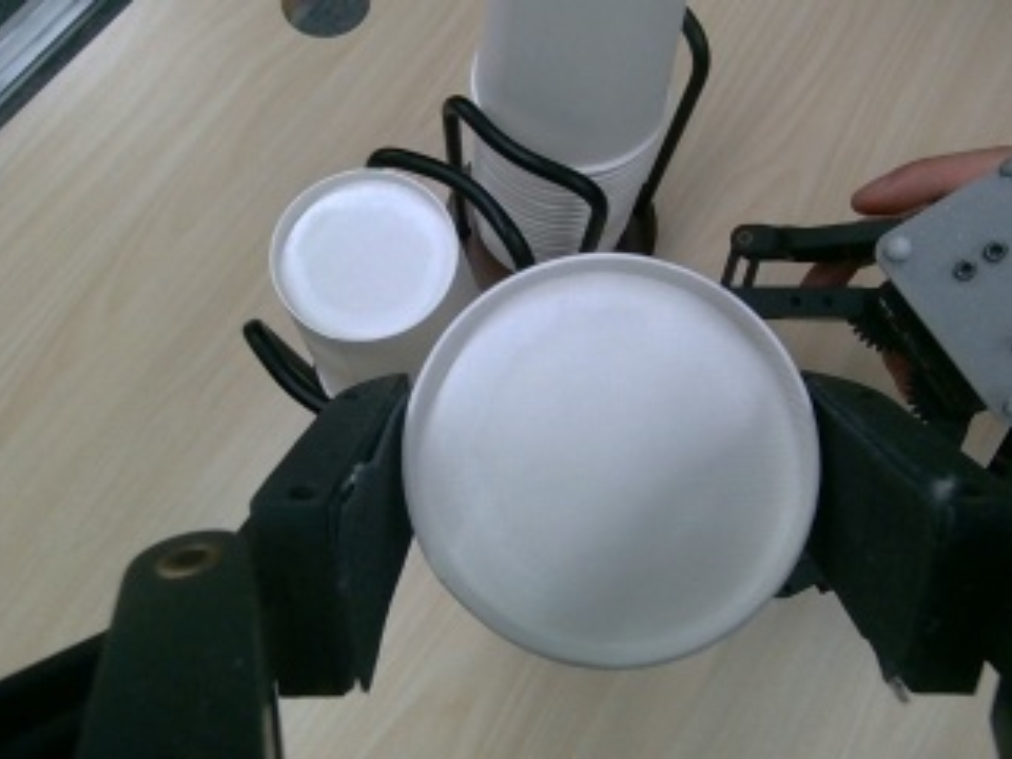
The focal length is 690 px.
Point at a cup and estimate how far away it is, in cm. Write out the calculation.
Position in the image: (371, 276)
Opposite edges: (335, 175), (407, 374)
Size in the image = sqrt((407 - 335)^2 + (374 - 175)^2) = 212 px
Actual size: about 6.3 cm
Distance = focal length * actual size / size in the image = 690 * 6.3 / 212 = 20.5 cm
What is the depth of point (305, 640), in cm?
7.2
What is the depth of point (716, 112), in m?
0.382
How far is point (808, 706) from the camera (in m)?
0.309
